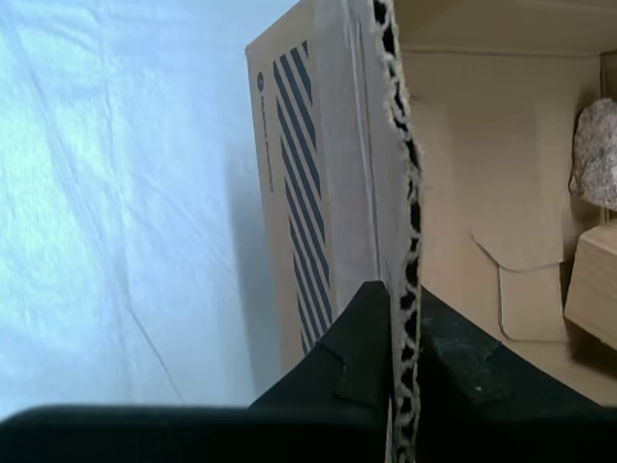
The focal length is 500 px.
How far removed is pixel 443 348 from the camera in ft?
0.24

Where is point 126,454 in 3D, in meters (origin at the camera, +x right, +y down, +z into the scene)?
(-0.013, 0.016, 0.038)

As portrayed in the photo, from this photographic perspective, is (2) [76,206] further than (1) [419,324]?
Yes

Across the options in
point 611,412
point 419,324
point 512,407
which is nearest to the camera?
point 611,412

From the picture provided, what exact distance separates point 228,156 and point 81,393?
0.469 ft

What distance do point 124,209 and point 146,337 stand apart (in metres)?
0.07

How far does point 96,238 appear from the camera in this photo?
0.27 metres

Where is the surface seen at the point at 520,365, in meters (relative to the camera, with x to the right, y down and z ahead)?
(0.029, 0.018, 0.068)

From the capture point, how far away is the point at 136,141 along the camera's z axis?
27.3 cm

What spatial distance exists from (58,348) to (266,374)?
0.353 feet

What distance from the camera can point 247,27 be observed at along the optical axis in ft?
0.97

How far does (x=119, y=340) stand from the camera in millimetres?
268

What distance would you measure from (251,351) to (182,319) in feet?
0.14

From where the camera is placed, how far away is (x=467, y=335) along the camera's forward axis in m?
0.08

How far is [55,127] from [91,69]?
0.04 m

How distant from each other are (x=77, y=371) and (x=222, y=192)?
116 mm

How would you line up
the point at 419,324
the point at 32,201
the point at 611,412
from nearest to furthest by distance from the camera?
the point at 611,412
the point at 419,324
the point at 32,201

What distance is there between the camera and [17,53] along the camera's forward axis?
25.4 cm

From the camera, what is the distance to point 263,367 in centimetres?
29.2

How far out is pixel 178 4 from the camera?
11.10 inches

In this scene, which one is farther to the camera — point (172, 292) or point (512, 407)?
point (172, 292)

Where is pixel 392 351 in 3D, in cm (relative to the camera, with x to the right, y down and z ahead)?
(1.3, 1.8, 7.6)
